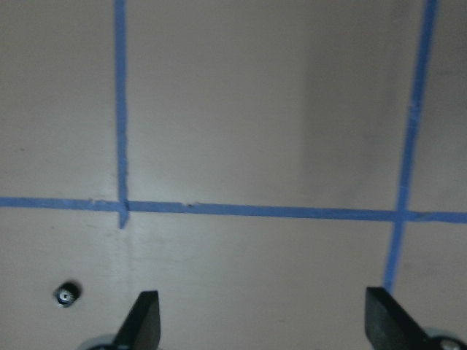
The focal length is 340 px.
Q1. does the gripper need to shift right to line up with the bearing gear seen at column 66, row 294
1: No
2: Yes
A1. 1

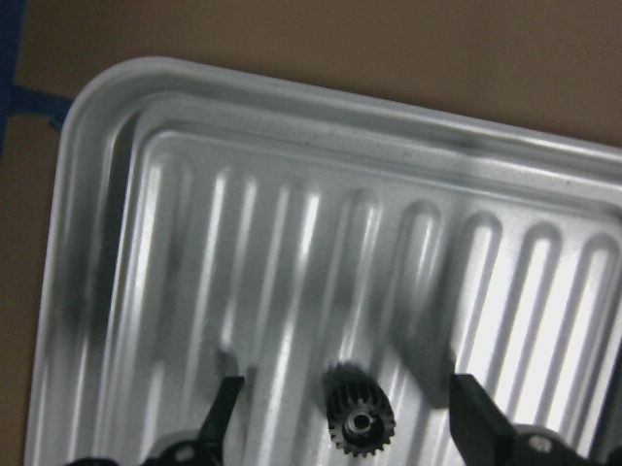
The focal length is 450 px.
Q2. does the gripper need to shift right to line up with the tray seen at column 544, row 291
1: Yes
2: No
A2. 1

